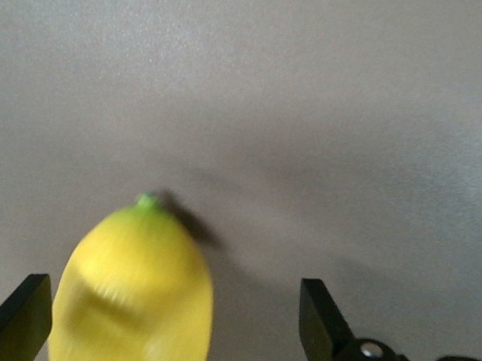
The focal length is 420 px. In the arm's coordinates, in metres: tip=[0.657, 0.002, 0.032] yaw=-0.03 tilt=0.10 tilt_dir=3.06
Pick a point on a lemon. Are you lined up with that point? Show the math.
Lemon: pixel (132, 300)
Spot straight below the gripper: (176, 298)
Offset right in the picture: about -0.012 m
Offset up in the picture: about 0.009 m
Picture right, in the arm's axes = (cos(yaw), sin(yaw)) = (cos(-0.03), sin(-0.03)) = (1.000, -0.030)
Picture up, in the arm's axes = (-sin(yaw), cos(yaw)) = (0.030, 1.000)
Move = offset right * picture right + offset up * picture up = -0.012 * (1.000, -0.030) + 0.009 * (0.030, 1.000) = (-0.012, 0.009) m
New position = tip + move = (0.657, 0.002) + (-0.012, 0.009) = (0.645, 0.011) m
Distance to move = sqrt((-0.012)^2 + 0.009^2) = 0.015 m
Lined up (within 0.02 m)? 0.015 < 0.02, so yes
